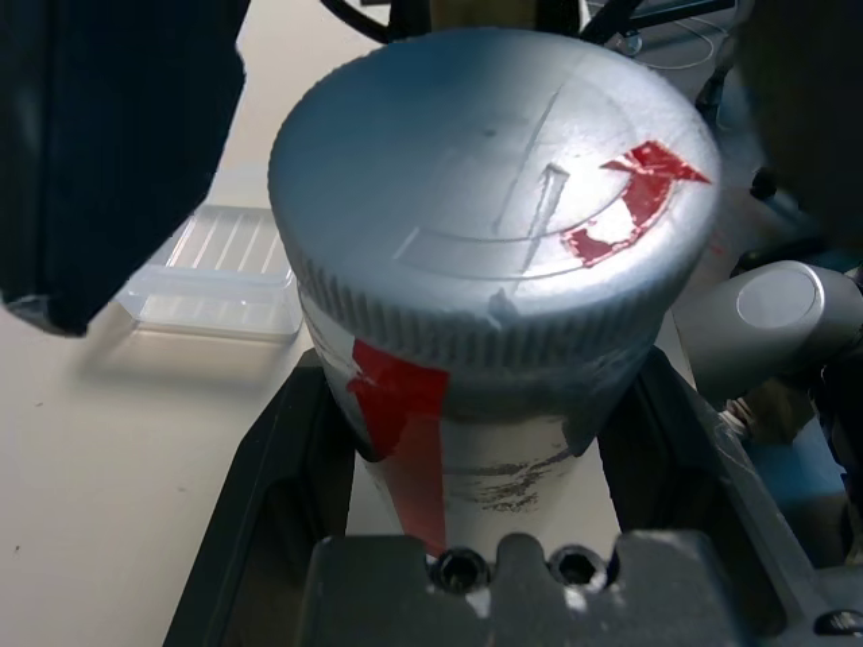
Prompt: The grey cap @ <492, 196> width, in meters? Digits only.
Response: 0.054

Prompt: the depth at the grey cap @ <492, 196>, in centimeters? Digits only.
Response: 6.4

